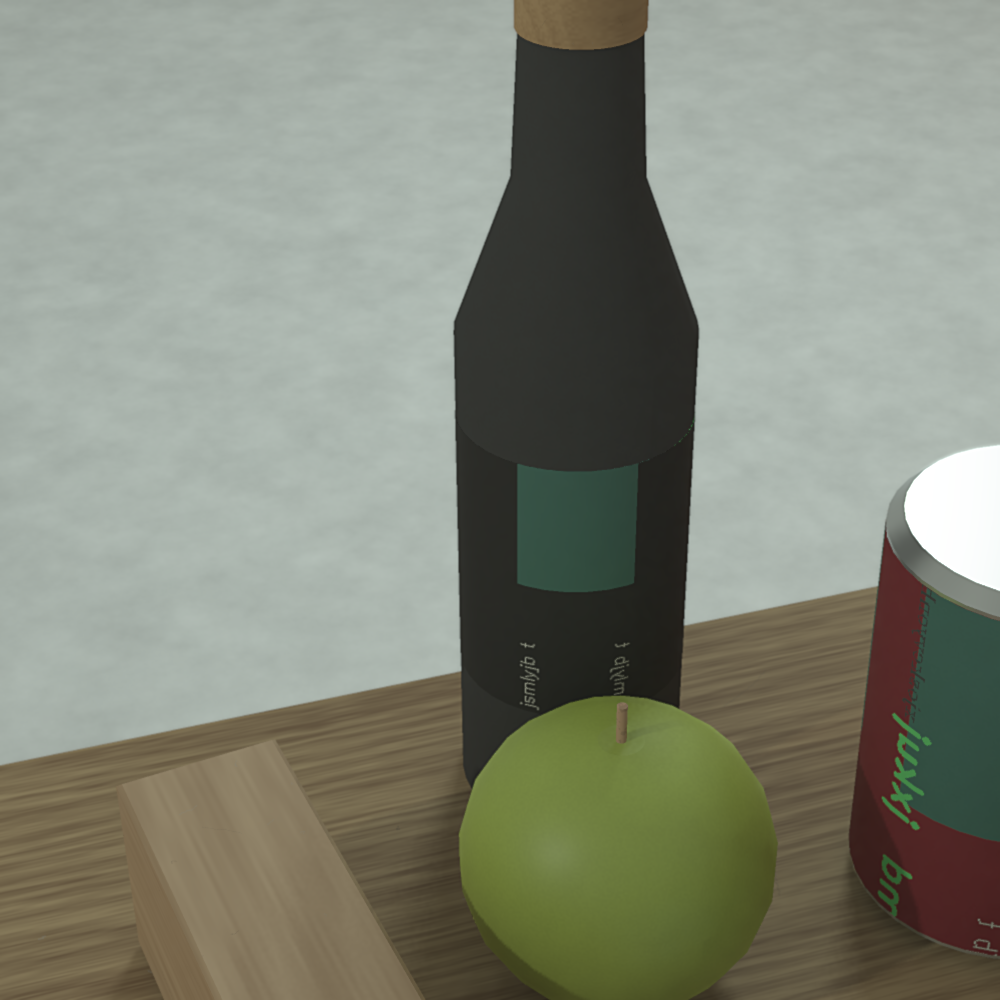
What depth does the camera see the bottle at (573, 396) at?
0.47 metres

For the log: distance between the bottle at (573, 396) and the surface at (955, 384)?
1.76 metres

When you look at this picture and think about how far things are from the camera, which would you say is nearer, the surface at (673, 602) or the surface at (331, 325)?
the surface at (673, 602)

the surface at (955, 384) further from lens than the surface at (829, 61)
nope

